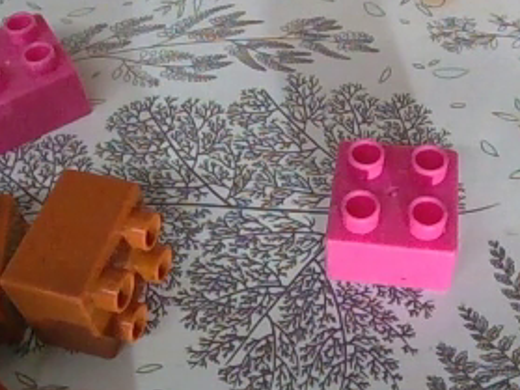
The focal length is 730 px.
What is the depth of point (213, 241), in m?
0.20
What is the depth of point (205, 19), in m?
0.26
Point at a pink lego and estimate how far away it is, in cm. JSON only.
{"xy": [394, 202], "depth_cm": 18.1}
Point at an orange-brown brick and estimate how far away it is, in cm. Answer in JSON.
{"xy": [86, 258], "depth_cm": 15.8}
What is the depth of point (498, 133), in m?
0.22
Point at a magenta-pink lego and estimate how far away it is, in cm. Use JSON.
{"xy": [15, 79], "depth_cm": 21.0}
